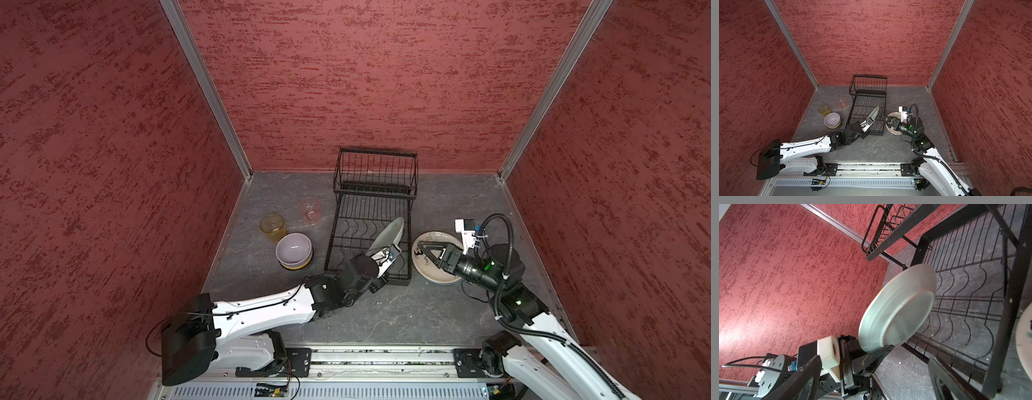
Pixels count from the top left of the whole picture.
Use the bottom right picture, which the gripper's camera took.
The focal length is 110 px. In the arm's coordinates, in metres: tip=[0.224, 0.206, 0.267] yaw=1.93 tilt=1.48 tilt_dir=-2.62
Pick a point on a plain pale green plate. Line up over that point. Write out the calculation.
Plain pale green plate: at (896, 309)
Spot straight below the gripper: (987, 395)
Offset right in the image ≈ 0.010 m, after correcting for the viewing angle (in raw pixels, the point is left of the landing spot)
Offset up in the image ≈ 0.073 m
Image right, in the arm's axes = (cos(yaw), sin(yaw)) = (cos(1.93), sin(1.93)) = (-0.352, 0.936)
Image up, in the arm's axes = (-sin(yaw), cos(yaw)) = (-0.936, -0.352)
Move = offset right * image right + offset up * image up = 0.010 * (-0.352, 0.936) + 0.073 * (-0.936, -0.352) = (-0.072, -0.016) m
Target = tip + move = (0.224, 0.206) + (-0.072, -0.016) = (0.152, 0.190) m
Distance to move = sqrt((-0.072)^2 + (-0.016)^2) = 0.074 m
Lined up before the move (within 0.02 m)? 0.074 >= 0.02, so no
